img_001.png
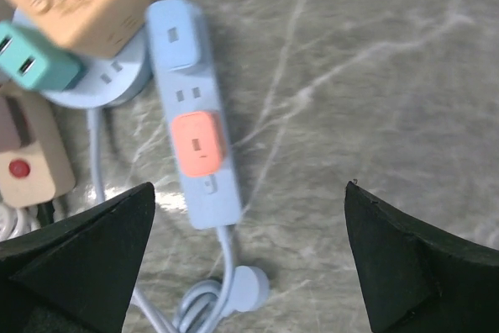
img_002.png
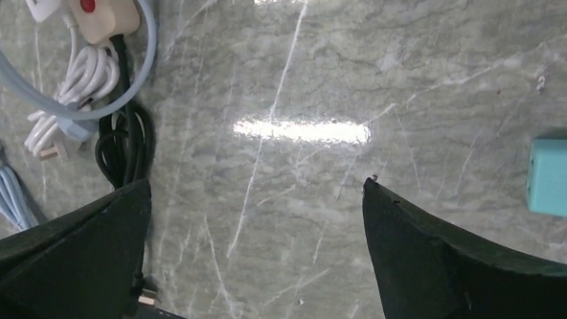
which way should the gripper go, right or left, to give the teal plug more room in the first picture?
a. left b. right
b
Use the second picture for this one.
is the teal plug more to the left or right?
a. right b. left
a
